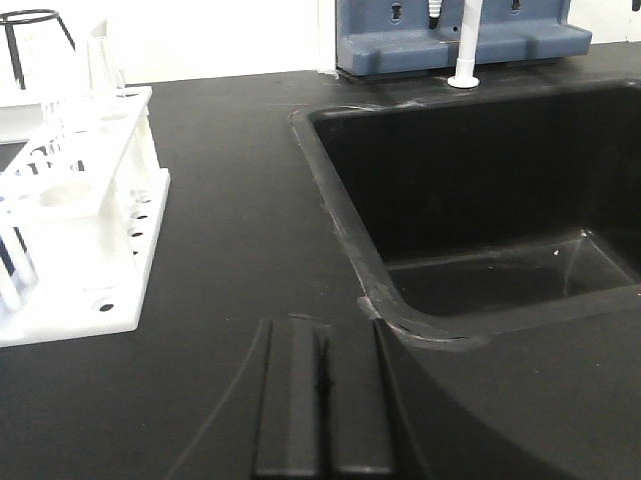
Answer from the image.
What's the distance from my viewpoint to the rack near 76,225 (cm)? If something is missing from the image, reply 'null'. Answer: 30.2 cm or so.
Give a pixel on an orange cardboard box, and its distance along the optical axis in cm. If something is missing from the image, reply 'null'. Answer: null
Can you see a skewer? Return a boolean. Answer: False
How far into the scene is the surface at 329,384, counting from the camera (cm)? Answer: Estimated at 9.5 cm.
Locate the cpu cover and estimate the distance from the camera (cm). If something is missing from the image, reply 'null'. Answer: null
